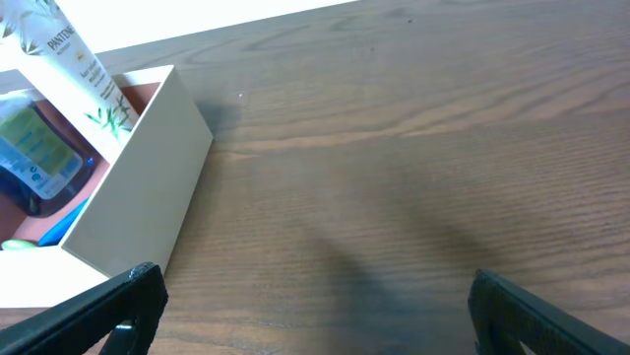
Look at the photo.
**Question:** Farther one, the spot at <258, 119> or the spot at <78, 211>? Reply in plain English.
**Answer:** Seen from the camera, of the spot at <258, 119> and the spot at <78, 211> the further one is the spot at <258, 119>.

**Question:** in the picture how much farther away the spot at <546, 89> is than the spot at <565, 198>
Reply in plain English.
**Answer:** Relative to the camera, the spot at <546, 89> is deeper than the spot at <565, 198> by 0.078m.

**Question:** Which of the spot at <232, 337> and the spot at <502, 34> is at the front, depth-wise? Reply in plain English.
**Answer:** Of the spot at <232, 337> and the spot at <502, 34>, the lower depth value goes to the spot at <232, 337>.

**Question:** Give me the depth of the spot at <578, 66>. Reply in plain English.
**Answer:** Relative to the camera, the spot at <578, 66> sits at a depth of 0.326m.

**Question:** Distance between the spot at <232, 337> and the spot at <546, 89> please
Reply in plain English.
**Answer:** A string stretched from the spot at <232, 337> to the spot at <546, 89> would measure 0.360m.

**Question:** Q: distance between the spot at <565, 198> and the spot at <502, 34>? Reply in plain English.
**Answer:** The segment joining the spot at <565, 198> and the spot at <502, 34> has a length of 0.252m.

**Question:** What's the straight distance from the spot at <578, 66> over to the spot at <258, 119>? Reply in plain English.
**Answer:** The direct distance between the spot at <578, 66> and the spot at <258, 119> works out to 0.343m.

